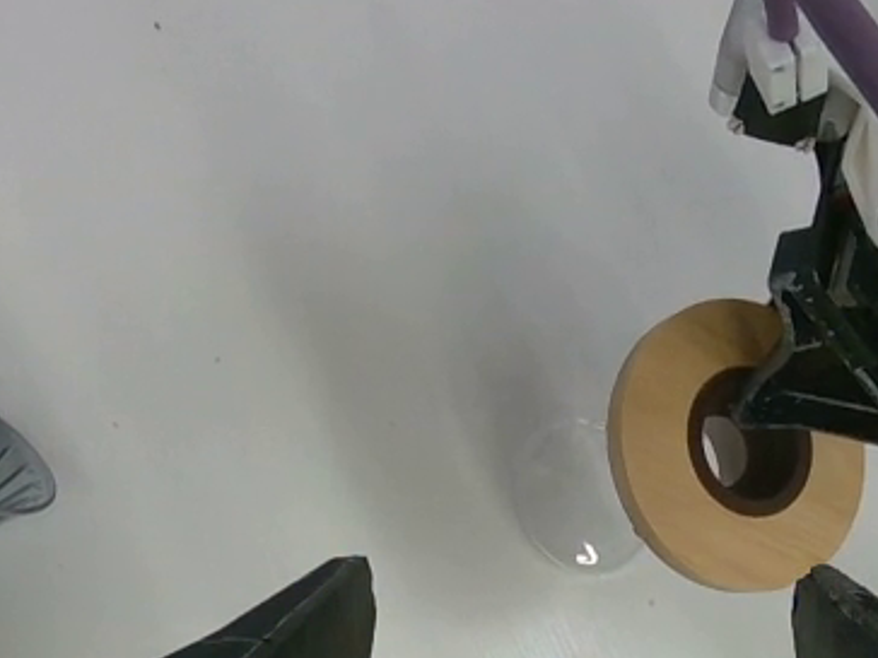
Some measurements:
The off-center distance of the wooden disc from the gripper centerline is 0.068 m right.
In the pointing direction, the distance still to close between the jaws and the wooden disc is 0.141 m.
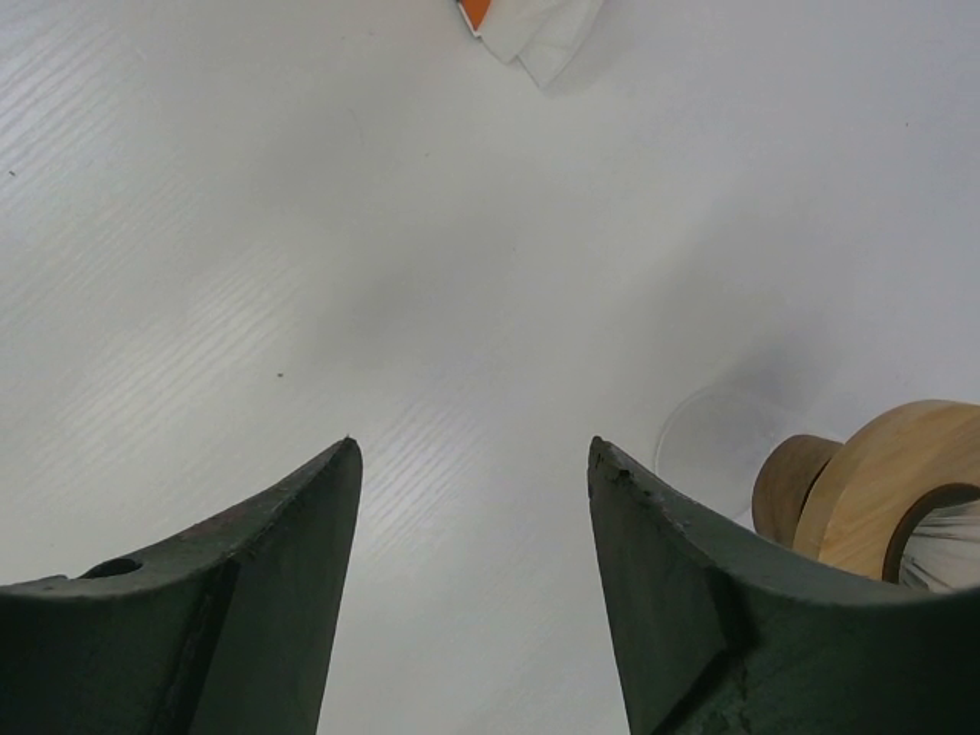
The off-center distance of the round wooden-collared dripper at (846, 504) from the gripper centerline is 0.126 m right.
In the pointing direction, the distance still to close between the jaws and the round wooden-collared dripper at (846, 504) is 0.015 m.
